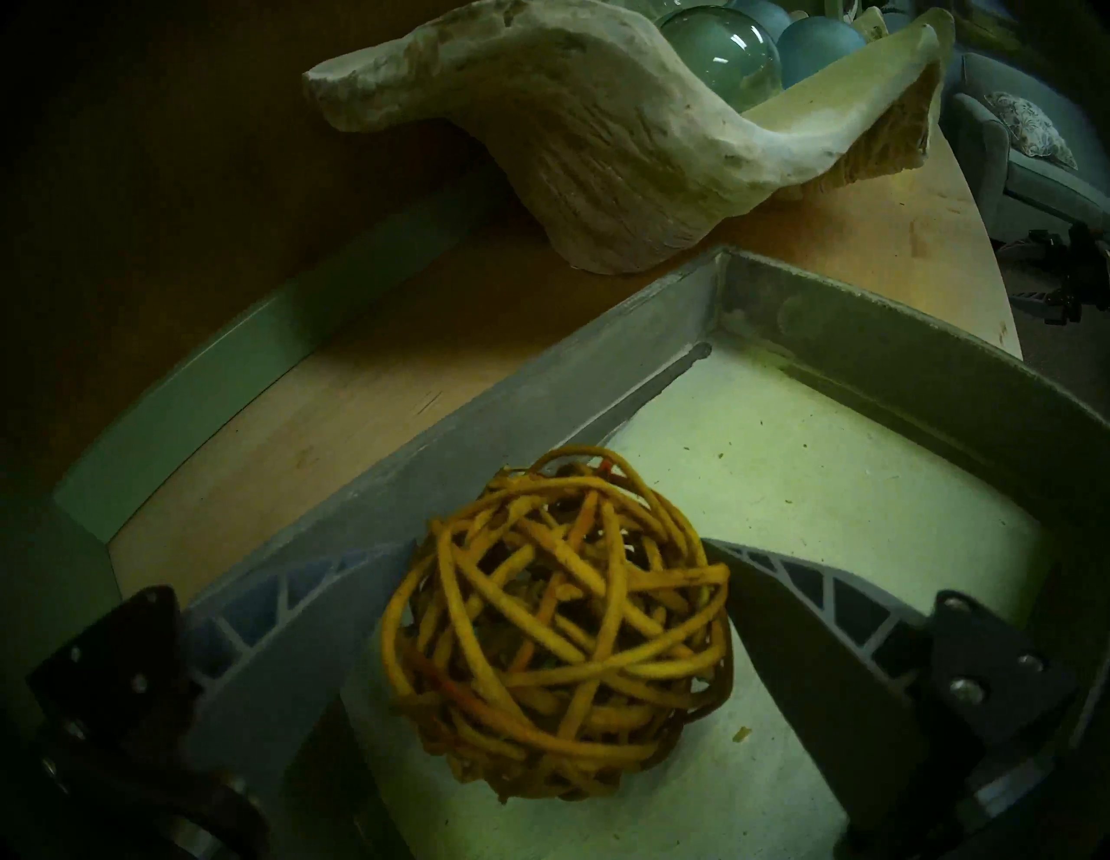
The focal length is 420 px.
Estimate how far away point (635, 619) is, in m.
0.076
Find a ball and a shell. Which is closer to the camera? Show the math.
Ball: pixel (560, 624), depth ≈ 7.8 cm
Shell: pixel (570, 122), depth ≈ 15.5 cm
Comparison: 7.8 < 15.5
Closer to the camera: ball
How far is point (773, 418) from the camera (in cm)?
18.0
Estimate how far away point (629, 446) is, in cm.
18.6
